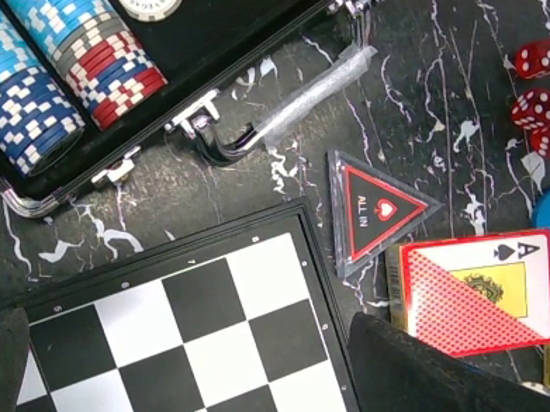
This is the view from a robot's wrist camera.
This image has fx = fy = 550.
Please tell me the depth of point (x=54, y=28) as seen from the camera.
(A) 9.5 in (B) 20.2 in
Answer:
A
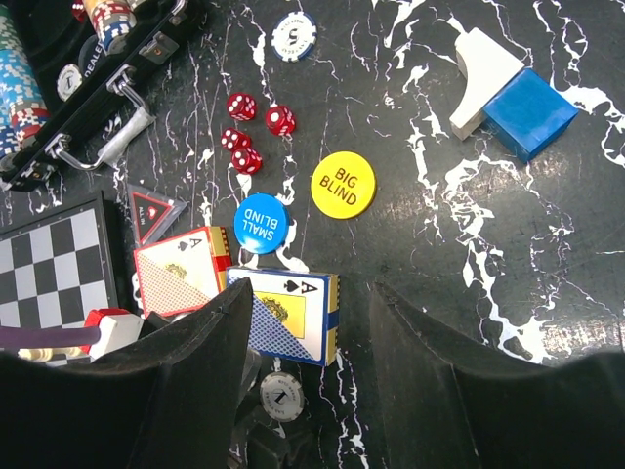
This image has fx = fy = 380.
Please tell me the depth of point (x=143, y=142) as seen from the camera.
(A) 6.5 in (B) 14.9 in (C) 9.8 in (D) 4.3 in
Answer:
B
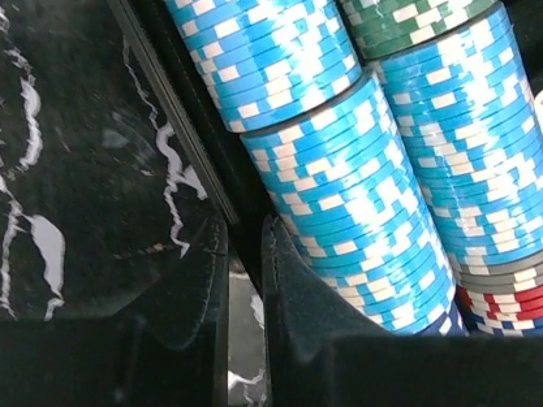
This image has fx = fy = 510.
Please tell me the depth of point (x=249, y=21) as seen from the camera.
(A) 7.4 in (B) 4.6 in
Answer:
B
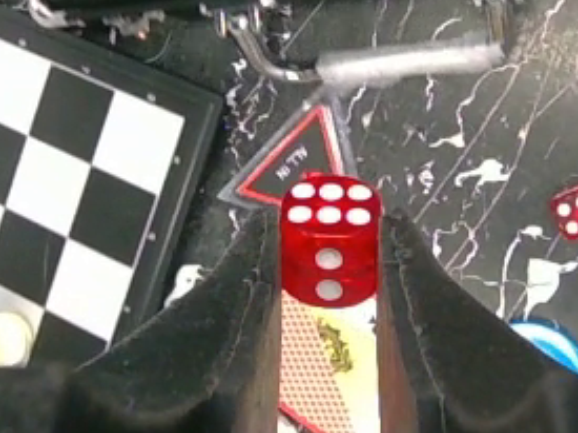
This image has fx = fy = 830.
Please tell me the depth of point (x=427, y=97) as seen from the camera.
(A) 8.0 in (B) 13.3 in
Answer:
B
